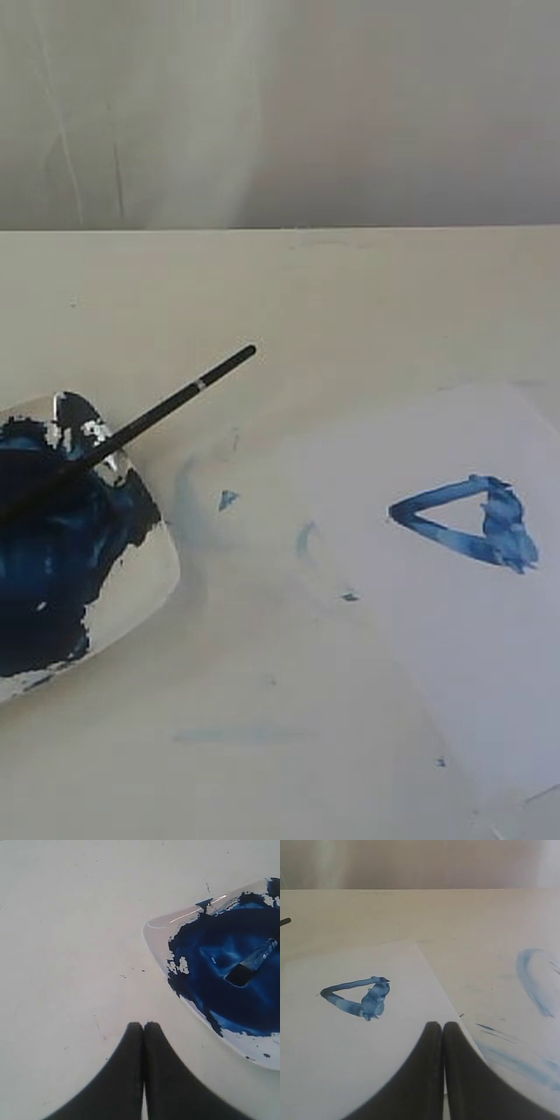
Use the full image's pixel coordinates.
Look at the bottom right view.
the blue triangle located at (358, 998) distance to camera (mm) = 392
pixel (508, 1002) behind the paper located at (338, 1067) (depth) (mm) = 59
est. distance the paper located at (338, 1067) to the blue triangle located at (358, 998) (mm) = 106
